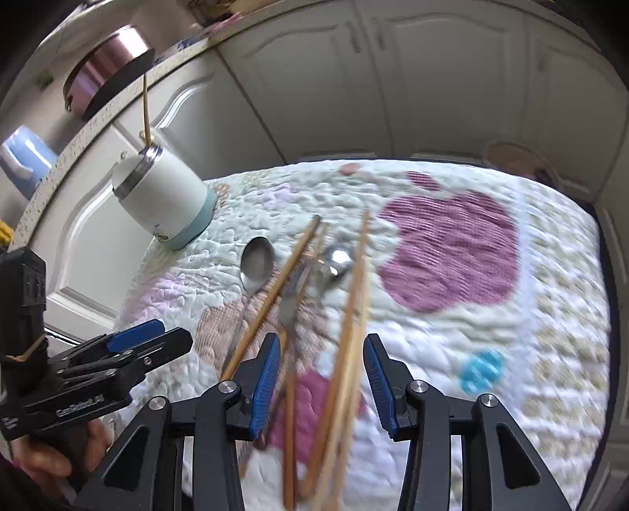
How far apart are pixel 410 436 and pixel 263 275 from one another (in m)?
0.184

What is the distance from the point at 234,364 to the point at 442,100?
804 millimetres

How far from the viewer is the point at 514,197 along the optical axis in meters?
0.164

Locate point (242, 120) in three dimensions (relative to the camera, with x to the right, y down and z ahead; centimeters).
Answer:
(-25.8, -55.0, 68.4)

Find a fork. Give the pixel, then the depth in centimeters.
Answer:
[293,299], 20.1 centimeters

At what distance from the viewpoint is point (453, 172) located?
0.628ft

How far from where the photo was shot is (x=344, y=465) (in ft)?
0.423

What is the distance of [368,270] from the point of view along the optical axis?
0.621ft

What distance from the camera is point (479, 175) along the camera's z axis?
182 mm

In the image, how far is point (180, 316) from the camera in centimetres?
23.8

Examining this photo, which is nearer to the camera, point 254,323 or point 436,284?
point 436,284

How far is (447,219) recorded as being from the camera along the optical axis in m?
0.182

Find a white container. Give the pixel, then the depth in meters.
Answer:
(165,196), 0.233 meters

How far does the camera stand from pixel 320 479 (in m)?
0.129

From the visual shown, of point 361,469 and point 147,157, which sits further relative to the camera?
point 147,157

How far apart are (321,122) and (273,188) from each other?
642 millimetres

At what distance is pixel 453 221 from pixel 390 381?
0.514ft

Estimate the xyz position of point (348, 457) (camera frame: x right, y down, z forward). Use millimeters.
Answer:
(21, 122, 132)

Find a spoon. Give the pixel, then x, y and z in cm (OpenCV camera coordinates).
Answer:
(256, 263), at (-5.6, -1.5, 22.1)

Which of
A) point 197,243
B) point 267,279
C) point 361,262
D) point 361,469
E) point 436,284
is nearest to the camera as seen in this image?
point 361,469

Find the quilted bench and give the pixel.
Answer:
[550, 315]
